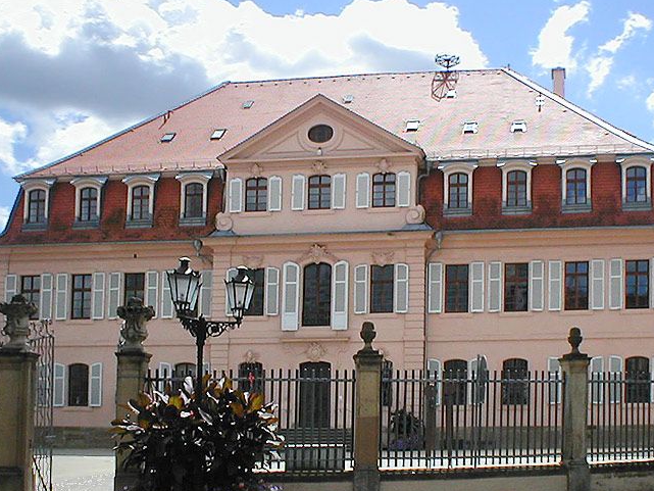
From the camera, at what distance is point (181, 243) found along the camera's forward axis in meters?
36.6

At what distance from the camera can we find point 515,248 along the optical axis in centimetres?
3431

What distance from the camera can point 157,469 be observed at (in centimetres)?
1426

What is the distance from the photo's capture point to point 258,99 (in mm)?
42324

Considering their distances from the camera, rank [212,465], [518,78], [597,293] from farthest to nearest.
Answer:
[518,78] > [597,293] > [212,465]

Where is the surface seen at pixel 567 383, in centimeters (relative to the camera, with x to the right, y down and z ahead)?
(363, 207, 1646)

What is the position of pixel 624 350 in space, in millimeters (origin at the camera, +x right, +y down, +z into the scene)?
(9114, 3213, 33422)

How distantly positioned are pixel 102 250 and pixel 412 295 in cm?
1076

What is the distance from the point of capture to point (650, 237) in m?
33.4

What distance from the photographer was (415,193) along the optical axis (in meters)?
34.8

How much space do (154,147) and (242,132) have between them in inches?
126

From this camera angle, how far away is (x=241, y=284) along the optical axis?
51.0 ft

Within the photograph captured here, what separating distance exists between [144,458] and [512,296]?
21.8m

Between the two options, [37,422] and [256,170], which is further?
[256,170]

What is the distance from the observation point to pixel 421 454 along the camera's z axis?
645 inches

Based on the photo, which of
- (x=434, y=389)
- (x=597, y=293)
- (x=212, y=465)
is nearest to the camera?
(x=212, y=465)

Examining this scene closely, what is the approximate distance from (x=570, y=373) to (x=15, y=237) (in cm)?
2636

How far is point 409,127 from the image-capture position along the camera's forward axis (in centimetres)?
3810

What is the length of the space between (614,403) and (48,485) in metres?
8.91

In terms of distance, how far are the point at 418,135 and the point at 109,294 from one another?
464 inches

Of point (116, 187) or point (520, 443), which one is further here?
point (116, 187)

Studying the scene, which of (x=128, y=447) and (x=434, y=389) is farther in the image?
(x=434, y=389)

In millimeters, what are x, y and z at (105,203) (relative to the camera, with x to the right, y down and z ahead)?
(-7558, -1426, 37821)
